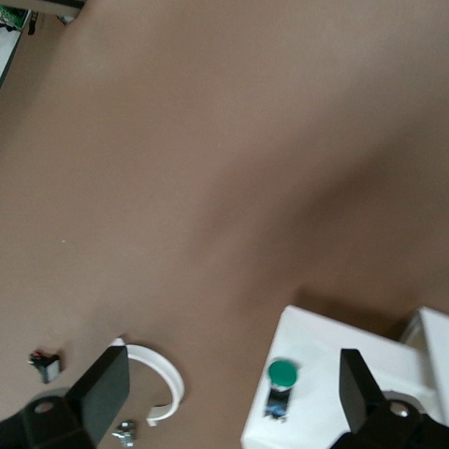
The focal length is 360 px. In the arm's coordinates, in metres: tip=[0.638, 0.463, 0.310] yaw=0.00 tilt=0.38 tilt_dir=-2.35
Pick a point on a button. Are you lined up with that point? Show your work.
Button: pixel (282, 374)
Where the gripper would land: (319, 181)
Offset right in the picture ≈ -0.023 m
Offset up in the picture ≈ -0.229 m
Picture right, in the arm's axes = (cos(yaw), sin(yaw)) = (cos(0.00), sin(0.00)) = (1.000, 0.000)
Picture up, in the arm's axes = (-sin(yaw), cos(yaw)) = (0.000, 1.000)
Move = offset right * picture right + offset up * picture up = -0.023 * (1.000, 0.000) + (-0.229) * (0.000, 1.000) = (-0.023, -0.229) m
Goal = tip + move = (0.638, 0.463) + (-0.023, -0.229) = (0.615, 0.234) m
Length of the move = sqrt((-0.023)^2 + (-0.229)^2) = 0.230 m
Lined up (within 0.02 m)? 0.230 >= 0.02, so no
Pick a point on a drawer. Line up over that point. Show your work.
Drawer: pixel (334, 412)
Where the gripper would land: (319, 181)
Offset right in the picture ≈ 0.045 m
Offset up in the picture ≈ -0.338 m
Picture right, in the arm's axes = (cos(yaw), sin(yaw)) = (cos(0.00), sin(0.00)) = (1.000, 0.000)
Picture up, in the arm's axes = (-sin(yaw), cos(yaw)) = (0.000, 1.000)
Move = offset right * picture right + offset up * picture up = 0.045 * (1.000, 0.000) + (-0.338) * (0.000, 1.000) = (0.045, -0.338) m
Goal = tip + move = (0.638, 0.463) + (0.045, -0.338) = (0.683, 0.125) m
Length of the move = sqrt(0.045^2 + (-0.338)^2) = 0.341 m
Lined up before the move (within 0.02 m)? 0.341 >= 0.02, so no
